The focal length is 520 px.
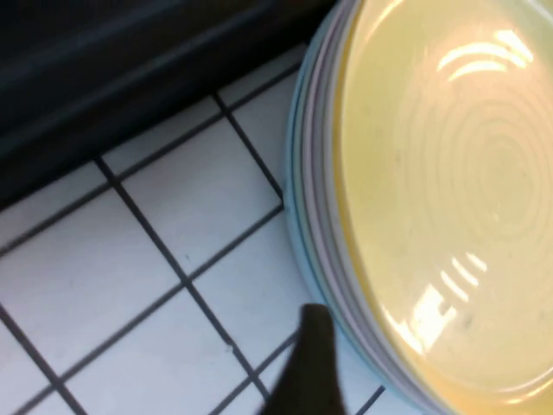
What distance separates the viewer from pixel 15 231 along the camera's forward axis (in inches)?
7.56

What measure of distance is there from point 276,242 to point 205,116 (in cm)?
6.5

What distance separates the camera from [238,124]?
0.242 m

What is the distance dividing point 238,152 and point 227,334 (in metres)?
0.081

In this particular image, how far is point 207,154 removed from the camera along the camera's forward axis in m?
0.232

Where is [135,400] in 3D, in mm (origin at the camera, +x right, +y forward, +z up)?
(-54, 199, -71)

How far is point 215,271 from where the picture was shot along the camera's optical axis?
0.223 m

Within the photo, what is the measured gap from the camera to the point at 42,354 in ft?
0.622

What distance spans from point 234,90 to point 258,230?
0.066m

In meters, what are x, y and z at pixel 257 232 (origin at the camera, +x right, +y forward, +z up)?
(-0.010, 0.236, -0.009)

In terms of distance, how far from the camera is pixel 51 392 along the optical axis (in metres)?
0.189

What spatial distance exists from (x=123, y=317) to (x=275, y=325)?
0.065m

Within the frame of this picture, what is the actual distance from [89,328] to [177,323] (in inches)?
1.31

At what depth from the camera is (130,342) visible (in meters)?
0.203

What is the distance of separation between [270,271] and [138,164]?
0.073 m

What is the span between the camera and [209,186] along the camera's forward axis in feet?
0.751

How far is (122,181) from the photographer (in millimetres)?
212

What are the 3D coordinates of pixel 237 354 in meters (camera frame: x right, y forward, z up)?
(-0.017, 0.221, -0.060)
